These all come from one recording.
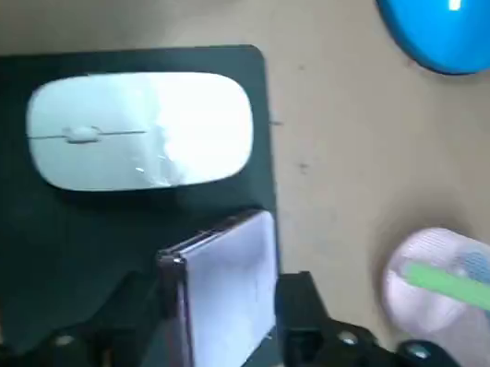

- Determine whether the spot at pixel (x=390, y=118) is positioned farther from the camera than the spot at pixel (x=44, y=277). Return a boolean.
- True
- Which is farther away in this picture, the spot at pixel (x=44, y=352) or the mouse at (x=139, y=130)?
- The mouse at (x=139, y=130)
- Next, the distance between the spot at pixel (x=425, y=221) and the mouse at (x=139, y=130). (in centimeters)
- 20.9 centimetres
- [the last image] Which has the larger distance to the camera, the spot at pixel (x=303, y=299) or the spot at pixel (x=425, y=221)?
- The spot at pixel (x=425, y=221)
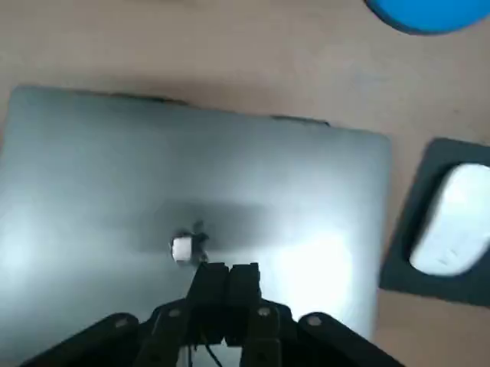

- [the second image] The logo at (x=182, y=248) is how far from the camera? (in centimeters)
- 22.7 centimetres
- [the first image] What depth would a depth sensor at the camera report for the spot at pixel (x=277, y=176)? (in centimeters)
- 22.3 centimetres
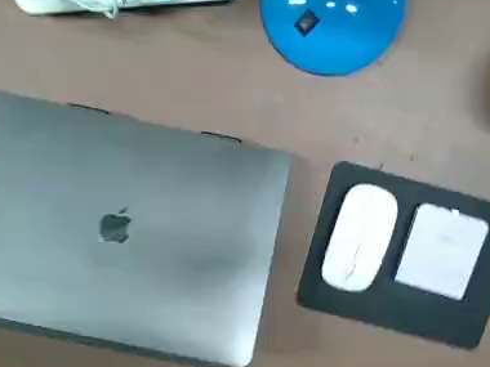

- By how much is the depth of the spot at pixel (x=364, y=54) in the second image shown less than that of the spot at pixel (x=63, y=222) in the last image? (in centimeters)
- 24.0 centimetres
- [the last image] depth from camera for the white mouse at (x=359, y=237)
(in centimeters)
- 49.0 centimetres
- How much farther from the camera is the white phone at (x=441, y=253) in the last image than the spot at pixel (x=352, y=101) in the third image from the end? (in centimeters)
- 27.8 centimetres
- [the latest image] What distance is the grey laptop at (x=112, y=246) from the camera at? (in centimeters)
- 47.4 centimetres
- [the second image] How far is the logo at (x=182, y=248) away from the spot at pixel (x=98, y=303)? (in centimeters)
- 7.6 centimetres
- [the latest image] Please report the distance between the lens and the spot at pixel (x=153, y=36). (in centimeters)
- 51.5 centimetres
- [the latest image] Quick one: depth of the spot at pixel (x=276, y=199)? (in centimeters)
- 48.4 centimetres
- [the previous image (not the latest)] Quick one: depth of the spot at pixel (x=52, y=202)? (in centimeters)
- 22.6 centimetres
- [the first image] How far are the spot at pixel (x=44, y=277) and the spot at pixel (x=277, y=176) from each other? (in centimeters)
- 14.5 centimetres
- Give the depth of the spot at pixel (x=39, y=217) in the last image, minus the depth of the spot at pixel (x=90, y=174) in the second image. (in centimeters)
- 25.3 centimetres
